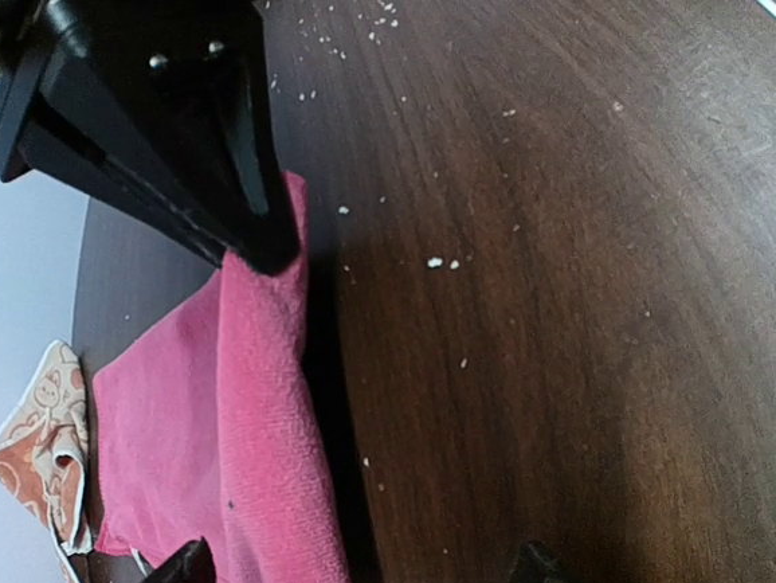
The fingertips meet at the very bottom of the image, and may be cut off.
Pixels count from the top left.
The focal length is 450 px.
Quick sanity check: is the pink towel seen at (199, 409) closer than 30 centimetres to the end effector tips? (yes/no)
Yes
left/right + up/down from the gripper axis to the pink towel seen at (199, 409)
Left 7.7 centimetres / down 2.7 centimetres
